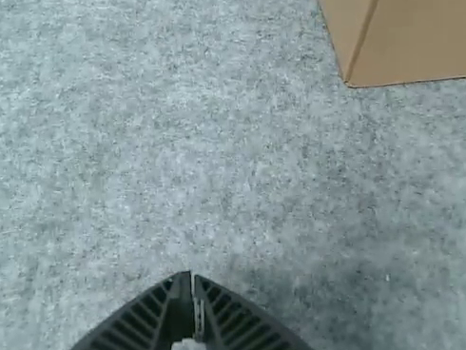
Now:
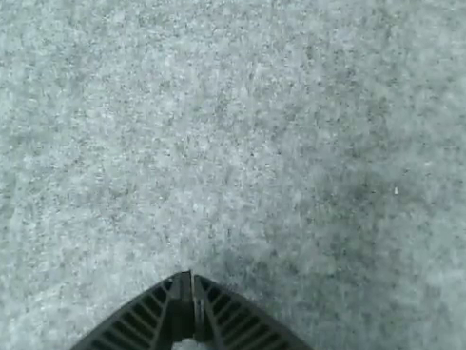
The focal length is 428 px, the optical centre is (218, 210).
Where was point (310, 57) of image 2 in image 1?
[305, 156]
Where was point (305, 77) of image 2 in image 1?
[301, 174]
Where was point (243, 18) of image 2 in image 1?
[246, 122]
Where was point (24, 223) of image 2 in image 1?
[42, 306]
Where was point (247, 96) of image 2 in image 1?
[250, 190]
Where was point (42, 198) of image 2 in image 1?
[60, 281]
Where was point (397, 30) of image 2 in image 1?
[381, 134]
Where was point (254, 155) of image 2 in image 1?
[256, 243]
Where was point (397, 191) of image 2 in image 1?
[388, 278]
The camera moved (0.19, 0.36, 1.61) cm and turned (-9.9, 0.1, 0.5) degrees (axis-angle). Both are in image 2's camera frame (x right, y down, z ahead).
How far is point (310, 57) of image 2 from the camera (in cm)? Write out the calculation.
In image 1: (305, 156)
Lens distortion: small
Corrected for the turn = (305, 156) rotated by (9.9, -0.1, -0.5) degrees = (307, 78)
Parallax in y = 78 - 57 = 21 px
Pixels from centre = 78 - 210 = -132 px
Depth = (focal length * move down - pixels from centre * move ahead) / parallax = (428 * 0.36 - (-132) * 1.61) / 21 = (154.08 - (-212.52)) / 21 = 366.6 / 21 = 17.5 cm
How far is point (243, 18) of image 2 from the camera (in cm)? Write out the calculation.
In image 1: (246, 122)
Lens distortion: small
Corrected for the turn = (246, 122) rotated by (9.9, -0.1, -0.5) degrees = (246, 41)
Parallax in y = 41 - 18 = 23 px
Pixels from centre = 41 - 210 = -169 px
Depth = (focal length * move down - pixels from centre * move ahead) / parallax = (428 * 0.36 - (-169) * 1.61) / 23 = (154.08 - (-272.09)) / 23 = 426.17 / 23 = 18.5 cm
